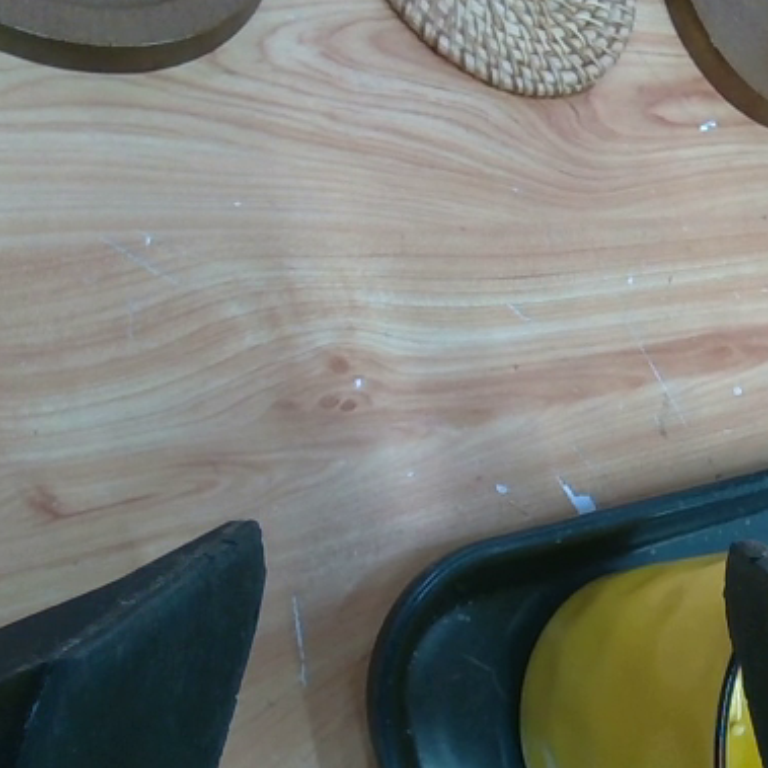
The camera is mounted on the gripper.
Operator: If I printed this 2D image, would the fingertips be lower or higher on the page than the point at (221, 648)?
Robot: higher
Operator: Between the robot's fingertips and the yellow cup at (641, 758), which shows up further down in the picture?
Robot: the yellow cup at (641, 758)
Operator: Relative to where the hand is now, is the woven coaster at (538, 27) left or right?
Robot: right
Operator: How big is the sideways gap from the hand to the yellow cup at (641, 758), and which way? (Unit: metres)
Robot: 0.032 metres right
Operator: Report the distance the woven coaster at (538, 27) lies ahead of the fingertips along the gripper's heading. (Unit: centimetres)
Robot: about 19.4 centimetres
